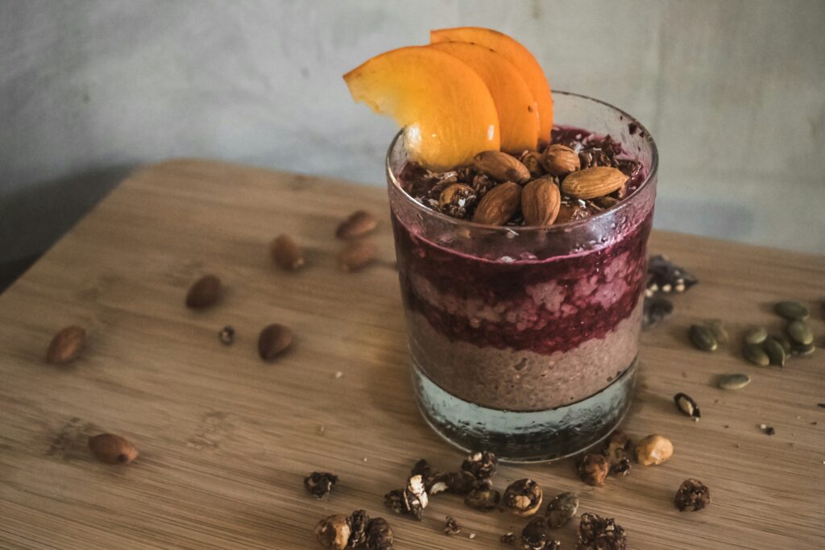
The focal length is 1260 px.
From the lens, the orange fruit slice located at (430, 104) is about 0.38 m away.
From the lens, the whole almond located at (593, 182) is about 0.36 m away.
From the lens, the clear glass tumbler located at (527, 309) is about 0.36 m away.
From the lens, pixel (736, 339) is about 0.44 m away.
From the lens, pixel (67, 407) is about 0.43 m away.
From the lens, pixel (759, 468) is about 0.39 m away.
